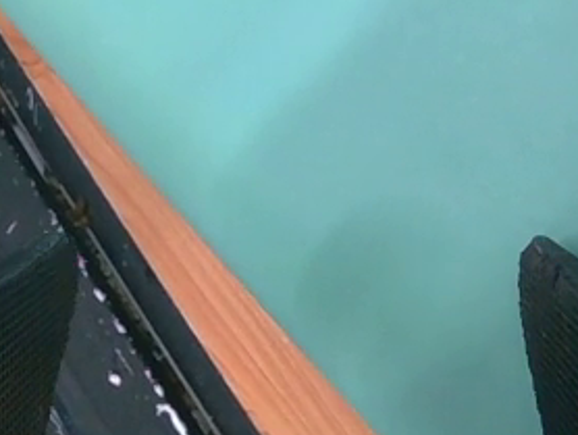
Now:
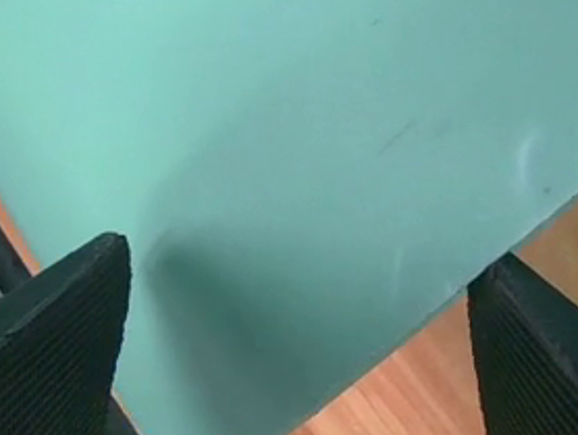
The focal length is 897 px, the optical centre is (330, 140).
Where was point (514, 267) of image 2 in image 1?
on the gripper
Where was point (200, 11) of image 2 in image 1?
out of view
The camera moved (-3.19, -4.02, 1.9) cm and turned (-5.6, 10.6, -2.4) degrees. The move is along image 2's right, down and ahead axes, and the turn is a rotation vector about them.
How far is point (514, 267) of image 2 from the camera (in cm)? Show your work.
Match in image 1: it moves with the camera, so can't triangulate
Depth by eye ≈ 12.7 cm
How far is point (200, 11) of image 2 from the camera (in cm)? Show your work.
Match in image 1: out of view, so can't triangulate
Depth by eye ≈ 15.8 cm
